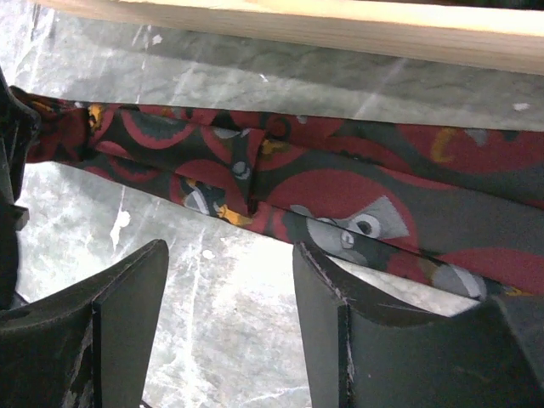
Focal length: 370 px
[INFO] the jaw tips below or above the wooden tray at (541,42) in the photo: Below.
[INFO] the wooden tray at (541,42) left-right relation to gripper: Right.
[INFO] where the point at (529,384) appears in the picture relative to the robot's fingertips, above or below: Below.
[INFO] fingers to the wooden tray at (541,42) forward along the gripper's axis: 2.1 cm.
